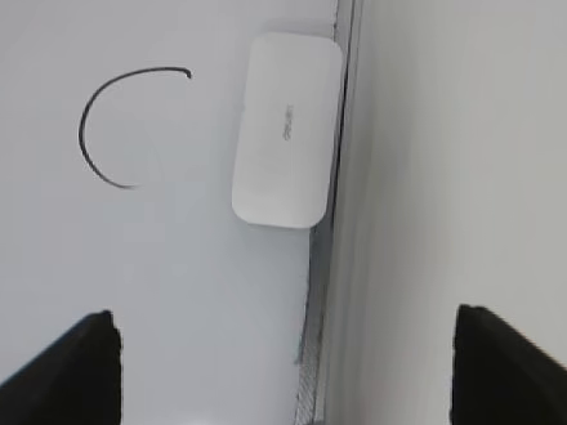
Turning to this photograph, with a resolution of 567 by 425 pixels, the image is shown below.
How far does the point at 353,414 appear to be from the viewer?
0.40 meters

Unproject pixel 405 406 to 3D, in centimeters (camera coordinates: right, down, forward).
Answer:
(7.8, 12.5, 40.5)

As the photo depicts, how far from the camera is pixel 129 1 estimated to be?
1.474 feet

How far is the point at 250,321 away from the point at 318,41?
197 millimetres

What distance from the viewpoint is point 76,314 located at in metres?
0.41

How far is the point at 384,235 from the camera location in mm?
425

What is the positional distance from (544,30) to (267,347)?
0.29 meters

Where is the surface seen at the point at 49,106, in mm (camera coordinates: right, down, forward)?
(-159, -72, 435)

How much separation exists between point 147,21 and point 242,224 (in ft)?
0.52

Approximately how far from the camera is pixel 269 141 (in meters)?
0.42

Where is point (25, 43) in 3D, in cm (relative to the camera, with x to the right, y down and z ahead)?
(-17.8, -11.7, 44.3)

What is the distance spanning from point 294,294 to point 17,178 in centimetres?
20.0

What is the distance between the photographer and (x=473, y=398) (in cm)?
10.8

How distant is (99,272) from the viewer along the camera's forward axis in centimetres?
41.3

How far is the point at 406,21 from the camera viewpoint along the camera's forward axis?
0.45 meters

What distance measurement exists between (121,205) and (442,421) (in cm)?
25.1

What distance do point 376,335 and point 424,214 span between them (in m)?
0.09

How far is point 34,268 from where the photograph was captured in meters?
0.41
